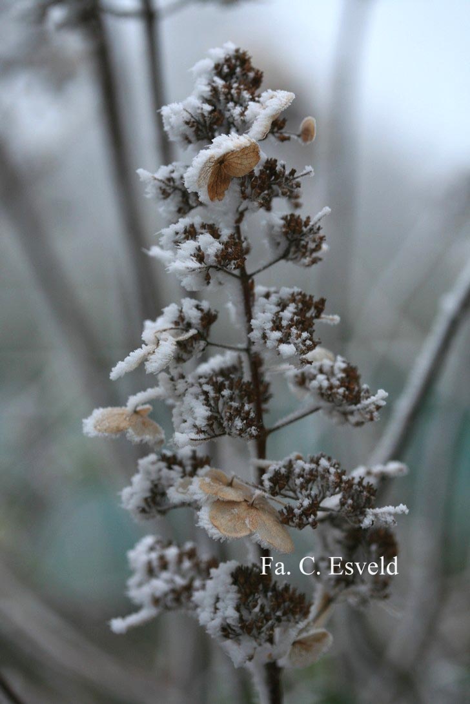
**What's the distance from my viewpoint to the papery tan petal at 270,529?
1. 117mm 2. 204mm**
2

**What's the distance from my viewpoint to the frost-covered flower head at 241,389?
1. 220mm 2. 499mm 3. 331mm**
1

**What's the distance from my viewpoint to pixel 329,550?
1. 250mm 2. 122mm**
1

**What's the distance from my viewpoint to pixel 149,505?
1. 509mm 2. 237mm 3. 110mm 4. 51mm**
2

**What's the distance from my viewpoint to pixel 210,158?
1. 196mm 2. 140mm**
1

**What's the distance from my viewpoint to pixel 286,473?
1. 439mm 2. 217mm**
2

